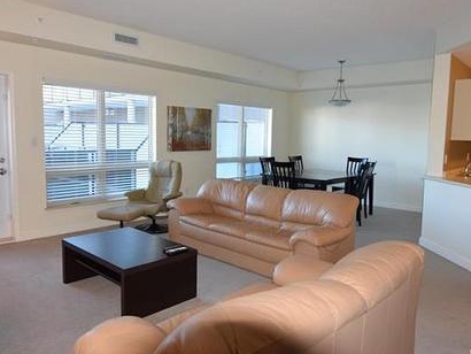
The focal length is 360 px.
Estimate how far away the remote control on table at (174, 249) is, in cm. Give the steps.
Edges: (163, 252), (188, 247)
True size ≈ 20.9 cm
Size in the image = sqrt((188 - 163)^2 + (252 - 247)^2) = 25 px
Depth = focal length * true size / size in the image = 360 * 20.9 / 25 = 301.0 cm
